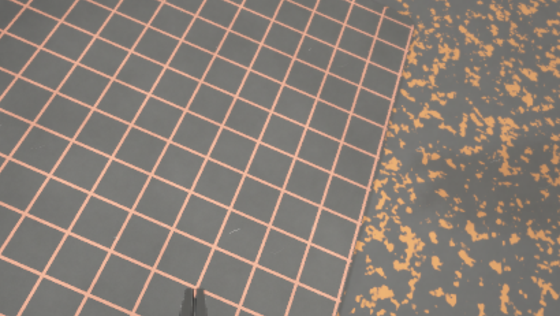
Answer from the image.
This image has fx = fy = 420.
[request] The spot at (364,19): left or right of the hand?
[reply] In this image, the spot at (364,19) sits on the gripper's right.
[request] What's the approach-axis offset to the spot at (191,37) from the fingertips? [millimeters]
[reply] Depth-wise, along the approach, the spot at (191,37) lies in front of the fingers by 215 millimeters.
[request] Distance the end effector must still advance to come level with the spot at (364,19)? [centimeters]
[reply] Measured along the approach axis, the fingertips are short of the spot at (364,19) by 25.6 centimeters.
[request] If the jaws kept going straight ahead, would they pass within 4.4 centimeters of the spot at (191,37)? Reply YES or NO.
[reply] NO.
